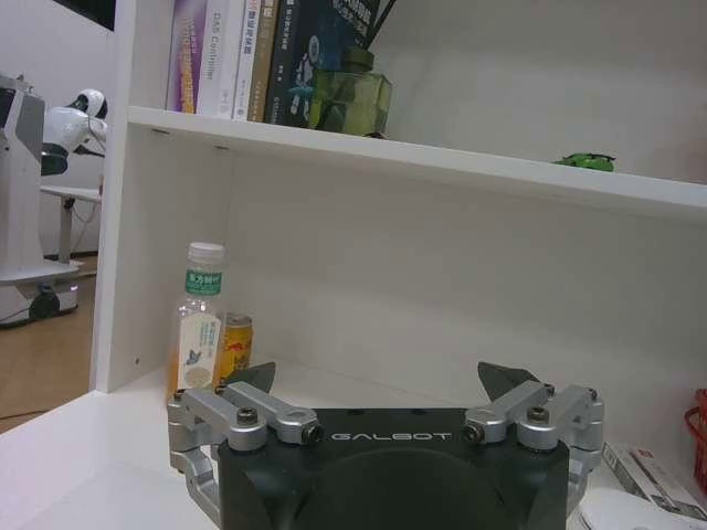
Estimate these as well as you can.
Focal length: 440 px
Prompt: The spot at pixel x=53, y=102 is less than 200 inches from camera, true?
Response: Yep.

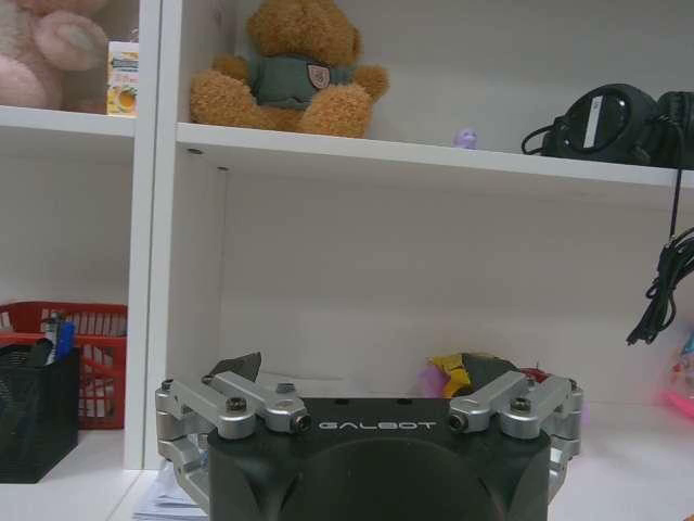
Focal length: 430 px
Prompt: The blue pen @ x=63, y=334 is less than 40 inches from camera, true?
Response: Yep.

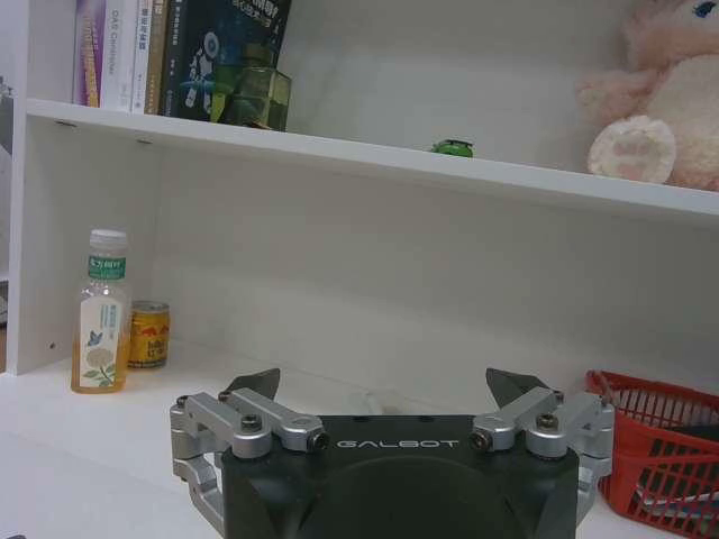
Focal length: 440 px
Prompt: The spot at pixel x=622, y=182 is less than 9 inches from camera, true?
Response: Nope.

